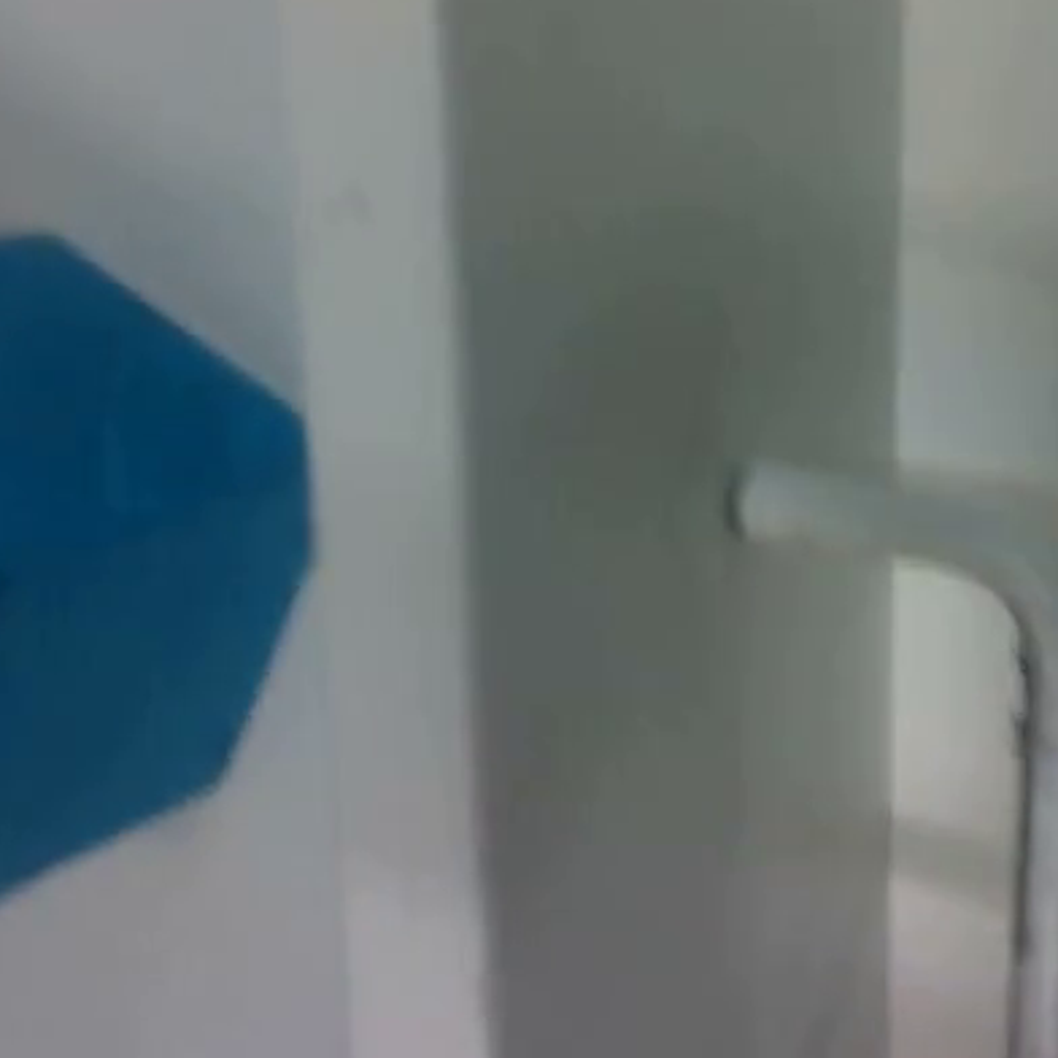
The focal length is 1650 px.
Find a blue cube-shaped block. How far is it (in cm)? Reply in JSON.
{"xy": [85, 489], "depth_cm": 17.3}
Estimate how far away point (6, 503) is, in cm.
16.4
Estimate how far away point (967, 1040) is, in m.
0.170
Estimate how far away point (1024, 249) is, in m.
0.154
